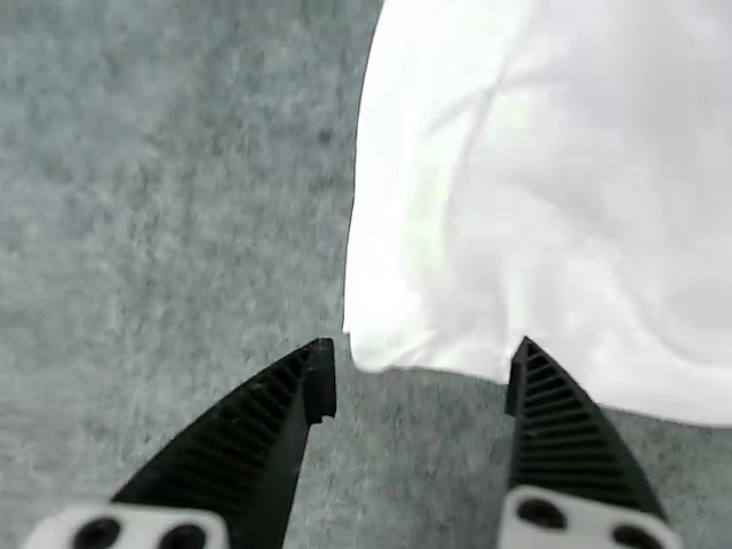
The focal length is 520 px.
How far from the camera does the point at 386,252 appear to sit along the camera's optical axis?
6.91 inches

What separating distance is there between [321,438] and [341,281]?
7.0 cm

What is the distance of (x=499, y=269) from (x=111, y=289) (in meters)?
0.133

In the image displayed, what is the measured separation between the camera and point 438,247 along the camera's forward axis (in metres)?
0.174

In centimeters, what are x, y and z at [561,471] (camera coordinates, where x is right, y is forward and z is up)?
(3.4, 8.4, -3.3)

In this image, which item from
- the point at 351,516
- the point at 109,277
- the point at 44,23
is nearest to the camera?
the point at 44,23

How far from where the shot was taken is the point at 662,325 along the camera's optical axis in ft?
0.603

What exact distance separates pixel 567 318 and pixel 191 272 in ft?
0.430

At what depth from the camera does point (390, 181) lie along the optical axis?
167 mm

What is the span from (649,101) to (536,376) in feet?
0.331

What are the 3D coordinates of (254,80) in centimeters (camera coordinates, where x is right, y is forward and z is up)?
(-2.9, 15.5, 5.6)

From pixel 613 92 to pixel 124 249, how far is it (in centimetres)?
16.3

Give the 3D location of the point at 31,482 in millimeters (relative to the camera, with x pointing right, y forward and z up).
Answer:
(-133, 216, -88)

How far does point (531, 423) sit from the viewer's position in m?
0.097

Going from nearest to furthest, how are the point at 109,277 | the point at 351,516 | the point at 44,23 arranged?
the point at 44,23, the point at 109,277, the point at 351,516

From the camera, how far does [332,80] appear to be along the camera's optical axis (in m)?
0.156

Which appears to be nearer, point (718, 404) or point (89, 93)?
point (89, 93)

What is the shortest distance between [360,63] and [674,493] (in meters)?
0.221

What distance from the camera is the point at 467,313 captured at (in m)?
0.181

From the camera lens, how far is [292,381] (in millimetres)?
116

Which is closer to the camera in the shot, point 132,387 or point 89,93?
point 89,93

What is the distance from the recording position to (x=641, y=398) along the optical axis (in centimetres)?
19.3
